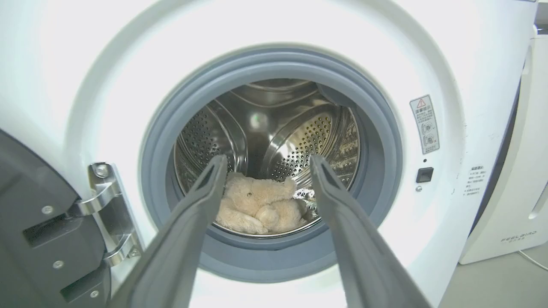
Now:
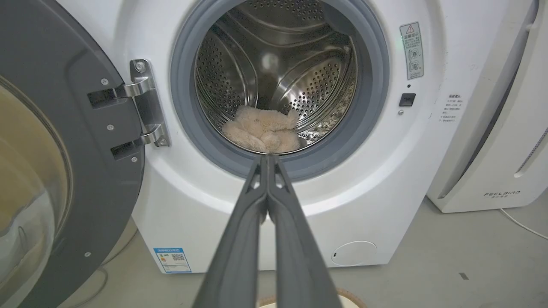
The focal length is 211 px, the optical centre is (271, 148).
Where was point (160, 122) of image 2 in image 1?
[129, 230]
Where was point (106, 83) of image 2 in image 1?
[49, 211]
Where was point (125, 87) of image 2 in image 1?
[80, 205]
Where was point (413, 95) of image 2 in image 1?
[431, 169]
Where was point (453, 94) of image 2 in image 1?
[476, 166]
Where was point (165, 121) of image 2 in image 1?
[136, 227]
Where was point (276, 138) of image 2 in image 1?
[274, 214]
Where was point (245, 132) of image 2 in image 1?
[237, 213]
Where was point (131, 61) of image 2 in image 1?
[89, 166]
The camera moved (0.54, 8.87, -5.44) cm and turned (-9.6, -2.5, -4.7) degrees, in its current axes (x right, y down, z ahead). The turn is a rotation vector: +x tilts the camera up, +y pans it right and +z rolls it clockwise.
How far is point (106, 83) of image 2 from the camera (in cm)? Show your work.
Same point in image 1: (49, 211)
Lens distortion: too large to triangulate
Estimated depth ≈ 25.3 cm
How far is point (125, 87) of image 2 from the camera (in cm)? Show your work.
Same point in image 1: (80, 205)
Lens distortion: too large to triangulate
Estimated depth ≈ 28.2 cm
